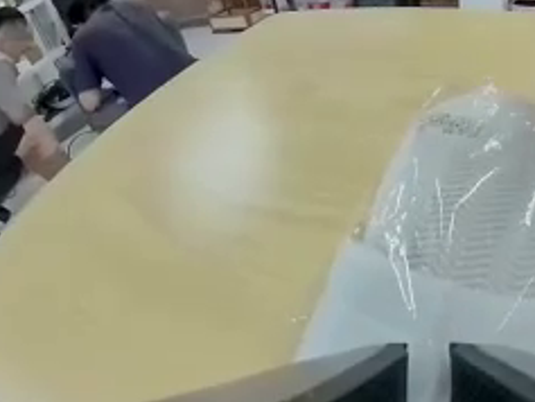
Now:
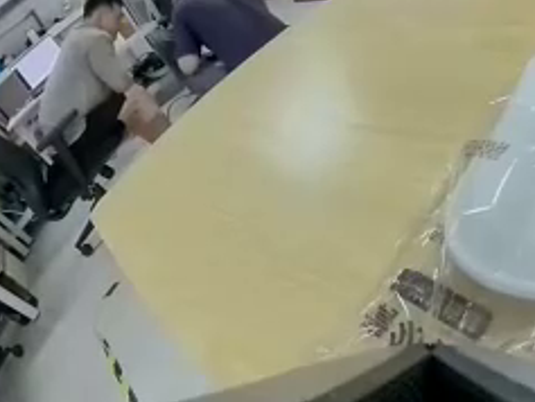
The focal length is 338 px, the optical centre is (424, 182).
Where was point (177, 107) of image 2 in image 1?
[77, 143]
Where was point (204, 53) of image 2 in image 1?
[105, 86]
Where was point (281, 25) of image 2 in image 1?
[189, 59]
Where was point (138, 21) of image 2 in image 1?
[48, 45]
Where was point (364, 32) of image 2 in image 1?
[263, 79]
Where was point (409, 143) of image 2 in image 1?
[302, 233]
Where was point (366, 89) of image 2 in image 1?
[256, 153]
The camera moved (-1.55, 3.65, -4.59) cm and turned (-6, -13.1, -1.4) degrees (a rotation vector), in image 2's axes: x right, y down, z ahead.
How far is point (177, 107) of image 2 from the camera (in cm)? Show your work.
In image 1: (77, 143)
Lens distortion: too large to triangulate
Depth by eye ~ 213.7 cm
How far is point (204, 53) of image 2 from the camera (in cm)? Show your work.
In image 1: (105, 86)
Lens distortion: too large to triangulate
Depth by eye ~ 137.8 cm
